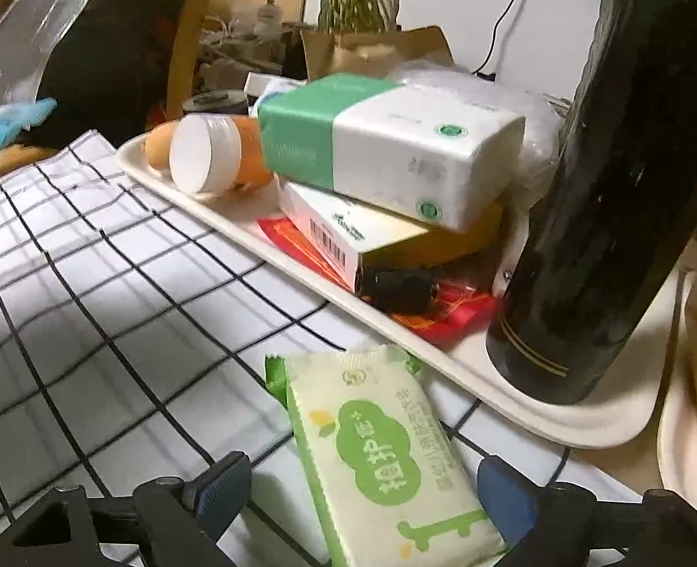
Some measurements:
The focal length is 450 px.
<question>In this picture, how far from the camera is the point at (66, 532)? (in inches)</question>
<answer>around 2.7 in</answer>
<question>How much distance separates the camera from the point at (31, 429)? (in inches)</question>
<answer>around 6.0 in</answer>
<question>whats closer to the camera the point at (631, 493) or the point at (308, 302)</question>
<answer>the point at (631, 493)</answer>
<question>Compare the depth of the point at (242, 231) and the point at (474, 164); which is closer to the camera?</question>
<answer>the point at (474, 164)</answer>
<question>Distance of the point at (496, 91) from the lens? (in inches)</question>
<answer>around 13.3 in</answer>
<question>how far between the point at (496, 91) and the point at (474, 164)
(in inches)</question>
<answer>around 7.3 in</answer>
